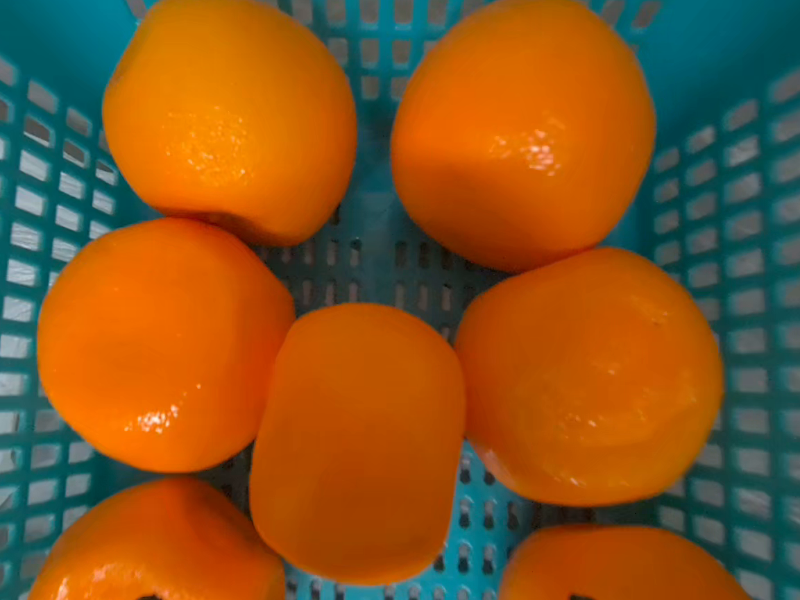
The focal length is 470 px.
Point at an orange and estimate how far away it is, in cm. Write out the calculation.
Location: (524, 134)
Edge pixels: (432, 49), (616, 222)
Size in the image = sqrt((616 - 432)**2 + (222 - 49)**2) = 253 px
Physical size ~ 6.7 cm
Depth = focal length * physical size / size in the image = 470 * 6.7 / 253 = 12.4 cm
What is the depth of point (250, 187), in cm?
12.8
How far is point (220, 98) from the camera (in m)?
0.118
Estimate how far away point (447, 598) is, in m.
0.172
